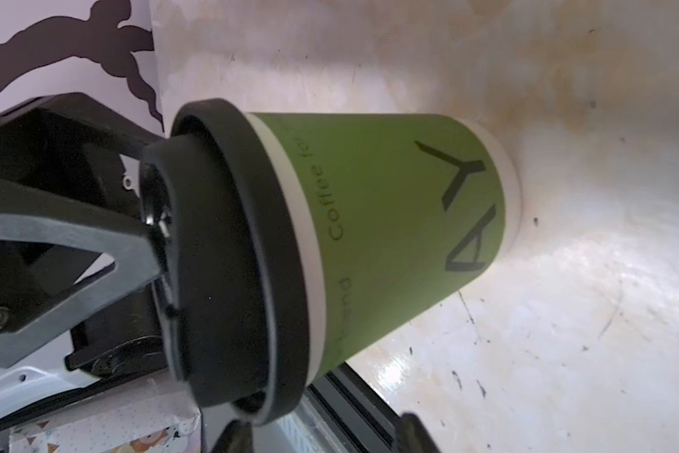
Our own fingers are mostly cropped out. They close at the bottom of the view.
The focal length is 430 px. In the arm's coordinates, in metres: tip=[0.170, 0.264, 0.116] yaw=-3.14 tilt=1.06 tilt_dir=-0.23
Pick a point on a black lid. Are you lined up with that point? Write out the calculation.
Black lid: pixel (232, 300)
Spot straight below the gripper: (586, 304)
Error right in the image ~ -0.024 m
Error up in the image ~ 0.023 m
Image right, in the arm's axes = (cos(yaw), sin(yaw)) = (cos(-3.14), sin(-3.14)) = (-1.000, -0.002)
Image up, in the arm's axes = (-sin(yaw), cos(yaw)) = (0.002, -1.000)
Move = error right * image right + error up * image up = -0.024 * (-1.000, -0.002) + 0.023 * (0.002, -1.000) = (0.024, -0.023) m
Target = tip + move = (0.170, 0.264) + (0.024, -0.023) = (0.194, 0.241) m
Distance to move = sqrt(0.024**2 + (-0.023)**2) = 0.033 m
Lined up (within 0.02 m)? 0.033 >= 0.02, so no
